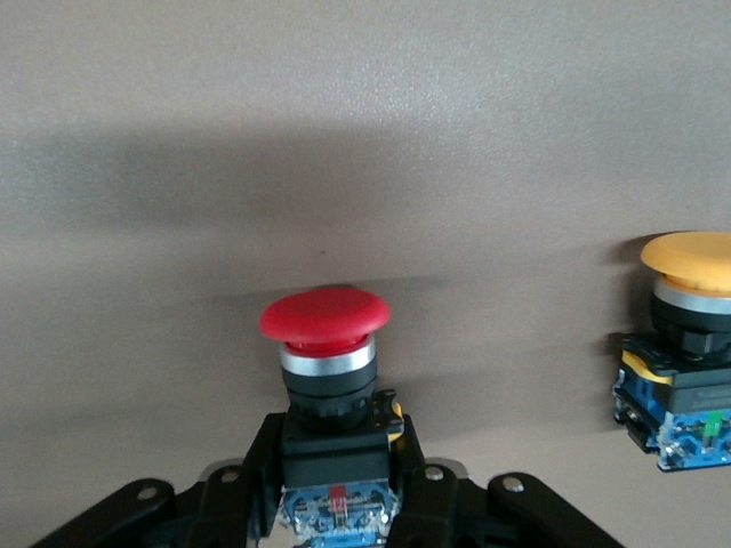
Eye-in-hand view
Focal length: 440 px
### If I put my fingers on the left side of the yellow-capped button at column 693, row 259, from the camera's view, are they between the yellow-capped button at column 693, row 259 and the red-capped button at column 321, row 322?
yes

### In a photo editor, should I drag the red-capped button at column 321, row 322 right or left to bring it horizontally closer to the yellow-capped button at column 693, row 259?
right

